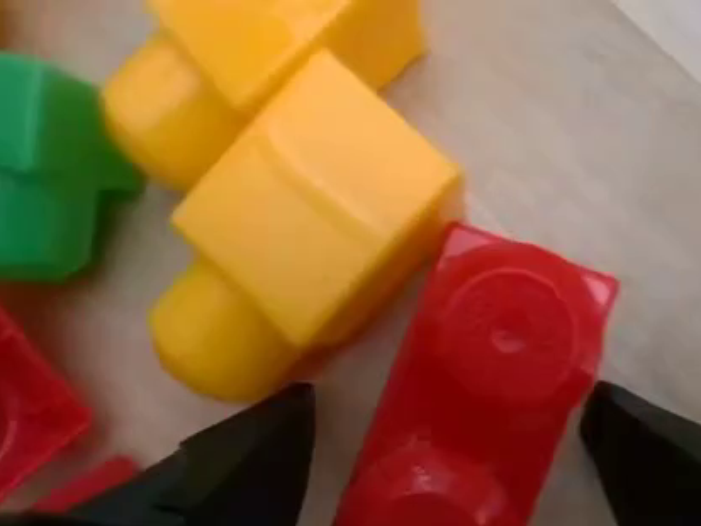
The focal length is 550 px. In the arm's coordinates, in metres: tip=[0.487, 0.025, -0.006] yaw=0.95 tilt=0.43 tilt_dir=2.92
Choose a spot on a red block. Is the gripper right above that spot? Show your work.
Red block: pixel (421, 508)
Spot straight below the gripper: (458, 401)
Offset right in the picture ~ -0.002 m
Offset up in the picture ~ -0.009 m
Picture right, in the arm's axes = (cos(yaw), sin(yaw)) = (cos(0.95), sin(0.95)) = (0.582, 0.813)
Picture up, in the arm's axes = (-sin(yaw), cos(yaw)) = (-0.813, 0.582)
Move = offset right * picture right + offset up * picture up = -0.002 * (0.582, 0.813) + (-0.009) * (-0.813, 0.582) = (0.006, -0.007) m
Target = tip + move = (0.487, 0.025) + (0.006, -0.007) = (0.493, 0.018) m
Distance to move = sqrt(0.006**2 + (-0.007)**2) = 0.009 m
Lined up (within 0.02 m)? 0.009 < 0.02, so yes
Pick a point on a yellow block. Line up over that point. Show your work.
Yellow block: pixel (313, 229)
Spot straight below the gripper: (458, 401)
Offset right in the picture ~ -0.019 m
Offset up in the picture ~ 0.028 m
Picture right, in the arm's axes = (cos(yaw), sin(yaw)) = (cos(0.95), sin(0.95)) = (0.582, 0.813)
Picture up, in the arm's axes = (-sin(yaw), cos(yaw)) = (-0.813, 0.582)
Move = offset right * picture right + offset up * picture up = -0.019 * (0.582, 0.813) + 0.028 * (-0.813, 0.582) = (-0.034, 0.001) m
Target = tip + move = (0.487, 0.025) + (-0.034, 0.001) = (0.453, 0.026) m
Distance to move = sqrt((-0.034)**2 + 0.001**2) = 0.034 m
Lined up to begin with (within 0.02 m)? 0.034 >= 0.02, so no
